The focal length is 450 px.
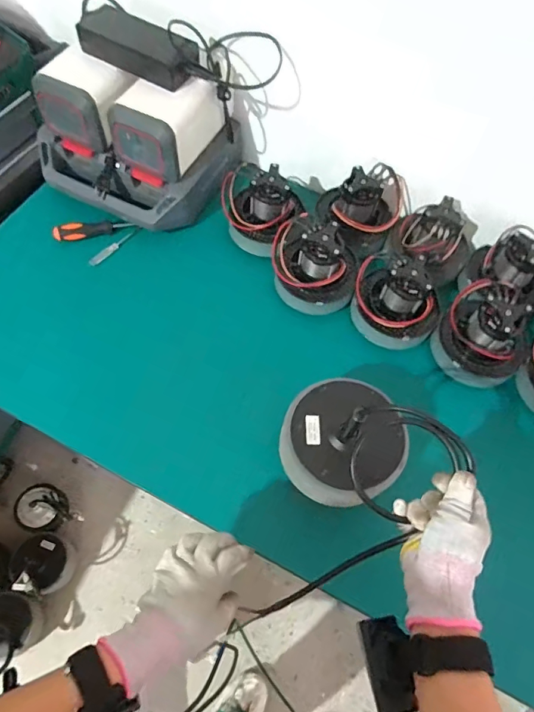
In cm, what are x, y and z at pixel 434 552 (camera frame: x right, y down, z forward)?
(13.8, 16.2, 35.8)

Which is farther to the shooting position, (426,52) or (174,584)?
(426,52)

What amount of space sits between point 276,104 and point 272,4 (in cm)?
12.9

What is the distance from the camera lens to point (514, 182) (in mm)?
684

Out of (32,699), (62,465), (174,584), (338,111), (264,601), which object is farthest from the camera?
(62,465)

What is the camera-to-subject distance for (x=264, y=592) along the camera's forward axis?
1160 mm

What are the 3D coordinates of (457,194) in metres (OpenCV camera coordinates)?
(0.299, -0.250, 0.730)

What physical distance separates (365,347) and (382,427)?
0.614 feet

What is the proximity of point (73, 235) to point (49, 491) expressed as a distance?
27.80 inches

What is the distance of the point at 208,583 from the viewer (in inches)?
15.33

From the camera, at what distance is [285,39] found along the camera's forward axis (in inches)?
26.66

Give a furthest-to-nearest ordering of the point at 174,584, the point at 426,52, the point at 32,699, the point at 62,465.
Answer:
the point at 62,465 > the point at 426,52 > the point at 174,584 > the point at 32,699

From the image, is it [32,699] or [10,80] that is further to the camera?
[10,80]

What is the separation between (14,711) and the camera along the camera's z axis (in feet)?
0.965

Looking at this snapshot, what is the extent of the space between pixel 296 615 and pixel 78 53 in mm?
1291

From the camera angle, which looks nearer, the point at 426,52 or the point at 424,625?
the point at 424,625

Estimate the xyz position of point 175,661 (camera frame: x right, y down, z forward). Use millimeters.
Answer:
(-75, 252, 348)

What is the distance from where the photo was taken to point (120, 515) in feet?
4.017

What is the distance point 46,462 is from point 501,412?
117.3cm

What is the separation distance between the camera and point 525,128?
24.93 inches

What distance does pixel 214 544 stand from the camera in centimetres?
42.6

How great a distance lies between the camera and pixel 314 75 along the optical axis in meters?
0.703

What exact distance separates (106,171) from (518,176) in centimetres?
63.4
